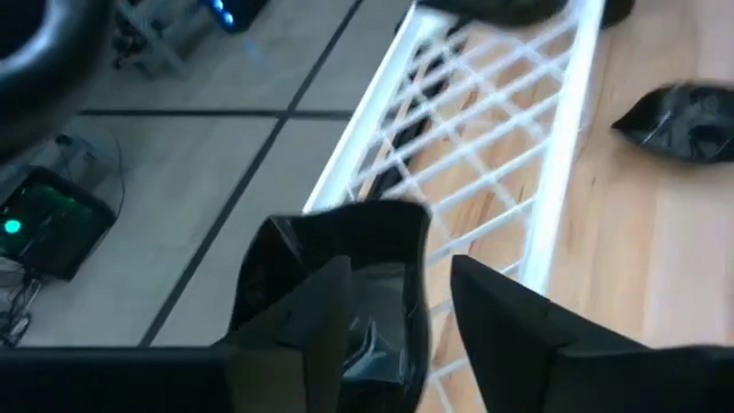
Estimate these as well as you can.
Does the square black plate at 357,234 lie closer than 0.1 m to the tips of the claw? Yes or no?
yes
